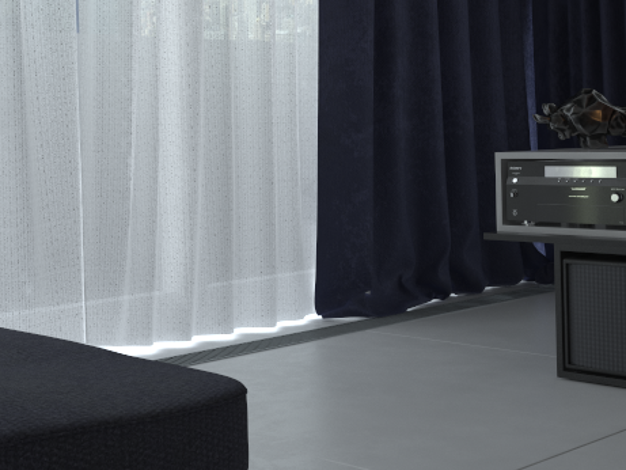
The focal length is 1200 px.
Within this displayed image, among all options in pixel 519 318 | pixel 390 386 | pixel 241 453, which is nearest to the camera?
pixel 241 453

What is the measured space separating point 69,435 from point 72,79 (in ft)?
6.14

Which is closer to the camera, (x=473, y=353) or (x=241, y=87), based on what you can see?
(x=473, y=353)

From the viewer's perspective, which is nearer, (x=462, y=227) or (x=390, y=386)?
(x=390, y=386)

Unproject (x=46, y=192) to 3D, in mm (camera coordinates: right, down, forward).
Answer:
(-644, -102, 2866)

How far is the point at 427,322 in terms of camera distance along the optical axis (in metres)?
3.58

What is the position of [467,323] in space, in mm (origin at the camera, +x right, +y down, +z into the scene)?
(437, 250, 3553)

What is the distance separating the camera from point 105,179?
300cm

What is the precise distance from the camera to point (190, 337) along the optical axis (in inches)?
126

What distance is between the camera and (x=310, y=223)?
11.9 ft

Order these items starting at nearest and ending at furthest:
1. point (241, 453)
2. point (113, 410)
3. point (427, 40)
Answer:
1. point (113, 410)
2. point (241, 453)
3. point (427, 40)

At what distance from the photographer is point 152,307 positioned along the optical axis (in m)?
3.11

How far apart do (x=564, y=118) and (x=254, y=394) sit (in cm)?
105

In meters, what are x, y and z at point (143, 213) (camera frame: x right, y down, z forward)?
(-0.44, -0.05, 3.09)

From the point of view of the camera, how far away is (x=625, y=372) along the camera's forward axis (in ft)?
8.83

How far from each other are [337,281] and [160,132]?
820 millimetres

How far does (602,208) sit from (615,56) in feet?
5.32

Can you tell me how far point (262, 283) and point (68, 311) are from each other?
2.22 feet

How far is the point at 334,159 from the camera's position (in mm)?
3638

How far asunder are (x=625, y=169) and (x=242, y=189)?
1108 mm

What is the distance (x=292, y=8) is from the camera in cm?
347

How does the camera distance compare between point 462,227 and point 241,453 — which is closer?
point 241,453

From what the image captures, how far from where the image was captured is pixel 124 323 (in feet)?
10.1
